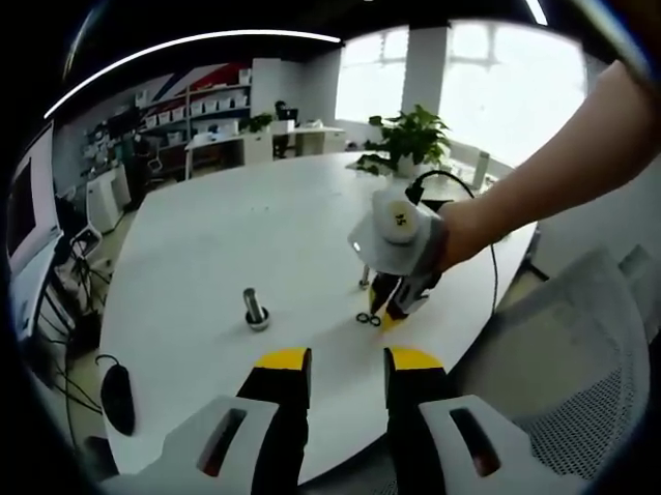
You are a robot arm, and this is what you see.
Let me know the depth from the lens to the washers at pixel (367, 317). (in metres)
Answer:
Roughly 0.313 m.
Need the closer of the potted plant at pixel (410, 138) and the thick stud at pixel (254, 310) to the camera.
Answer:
Going with the thick stud.
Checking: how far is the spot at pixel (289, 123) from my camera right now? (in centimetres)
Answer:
Looks like 273.3 cm.
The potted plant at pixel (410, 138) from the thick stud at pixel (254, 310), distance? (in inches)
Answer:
Roughly 35.4 in.
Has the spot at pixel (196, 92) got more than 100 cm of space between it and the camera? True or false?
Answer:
True
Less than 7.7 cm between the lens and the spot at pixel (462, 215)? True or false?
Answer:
False
